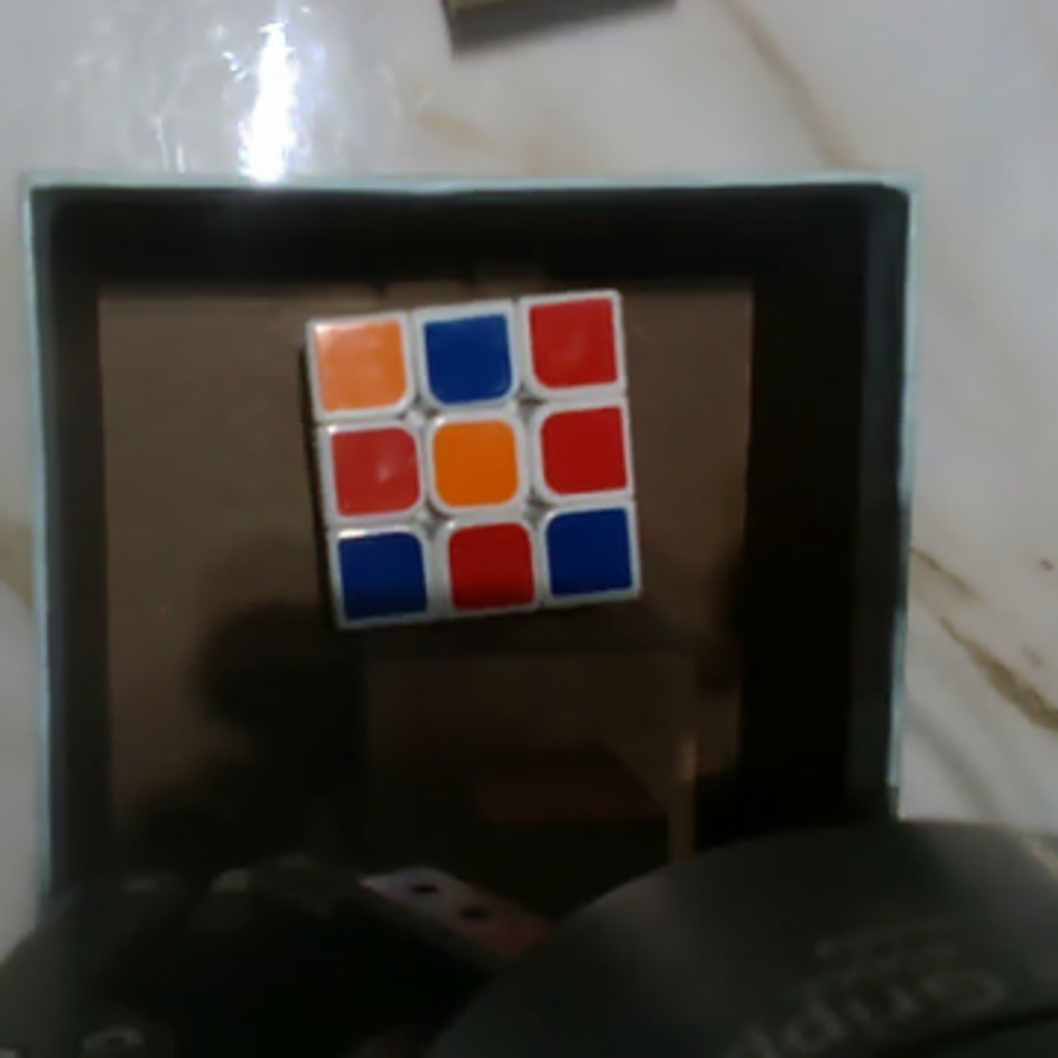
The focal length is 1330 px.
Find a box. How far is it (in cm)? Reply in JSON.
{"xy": [530, 747], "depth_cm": 23.4}
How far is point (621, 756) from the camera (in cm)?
23.5
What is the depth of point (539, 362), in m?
0.23
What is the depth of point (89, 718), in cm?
27.2
